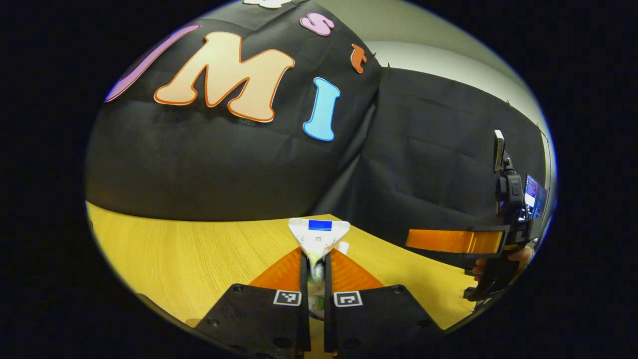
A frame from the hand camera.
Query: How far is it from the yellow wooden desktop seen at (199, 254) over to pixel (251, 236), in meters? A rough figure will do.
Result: 0.18
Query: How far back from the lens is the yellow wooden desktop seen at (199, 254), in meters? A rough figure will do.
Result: 0.24
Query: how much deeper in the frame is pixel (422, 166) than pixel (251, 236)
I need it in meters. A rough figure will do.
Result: 0.22
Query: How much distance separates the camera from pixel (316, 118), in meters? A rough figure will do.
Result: 0.53
